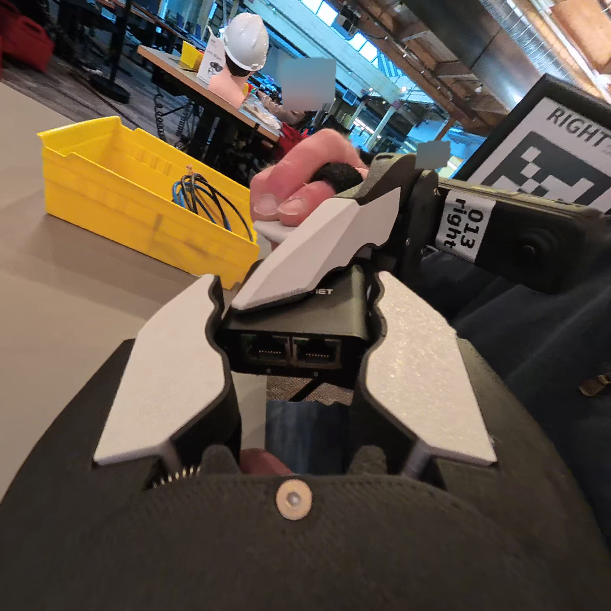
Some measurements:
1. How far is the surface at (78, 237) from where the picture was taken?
375 millimetres.
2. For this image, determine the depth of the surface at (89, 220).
380 millimetres.
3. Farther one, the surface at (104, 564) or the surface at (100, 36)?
The surface at (100, 36).
